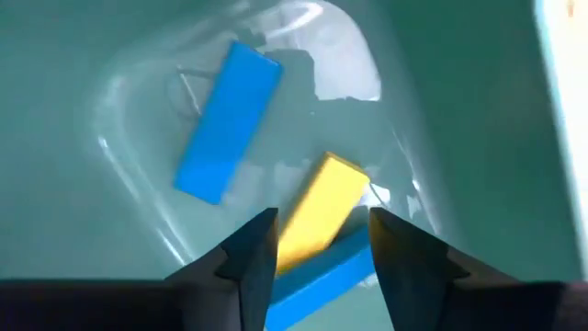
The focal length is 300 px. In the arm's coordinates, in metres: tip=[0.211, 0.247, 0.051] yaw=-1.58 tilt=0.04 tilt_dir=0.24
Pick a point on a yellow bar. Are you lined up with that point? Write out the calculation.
Yellow bar: pixel (322, 212)
Going straight down, the gripper lands at: (317, 176)
Offset right in the image ≈ 0.002 m
Offset up in the image ≈ -0.020 m
Image right, in the arm's axes = (cos(yaw), sin(yaw)) = (cos(-1.58), sin(-1.58)) = (-0.009, -1.000)
Image up, in the arm's axes = (-sin(yaw), cos(yaw)) = (1.000, -0.009)
Move = offset right × image right + offset up × image up = 0.002 × (-0.009, -1.000) + (-0.020) × (1.000, -0.009) = (-0.020, -0.002) m
Target = tip + move = (0.211, 0.247) + (-0.020, -0.002) = (0.191, 0.245) m
Distance to move = √((-0.020)² + (-0.002)²) = 0.02010 m
Lined up (within 0.02 m)? 0.02010 ≥ 0.02, so no
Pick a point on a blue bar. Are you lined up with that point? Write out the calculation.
Blue bar: pixel (228, 135)
Going straight down, the gripper lands at: (317, 176)
Offset right in the image ≈ -0.042 m
Offset up in the image ≈ 0.022 m
Image right, in the arm's axes = (cos(yaw), sin(yaw)) = (cos(-1.58), sin(-1.58)) = (-0.009, -1.000)
Image up, in the arm's axes = (-sin(yaw), cos(yaw)) = (1.000, -0.009)
Move = offset right × image right + offset up × image up = -0.042 × (-0.009, -1.000) + 0.022 × (1.000, -0.009) = (0.022, 0.042) m
Target = tip + move = (0.211, 0.247) + (0.022, 0.042) = (0.233, 0.289) m
Distance to move = √(0.022² + 0.042²) = 0.047 m
Lined up (within 0.02 m)? 0.047 ≥ 0.02, so no
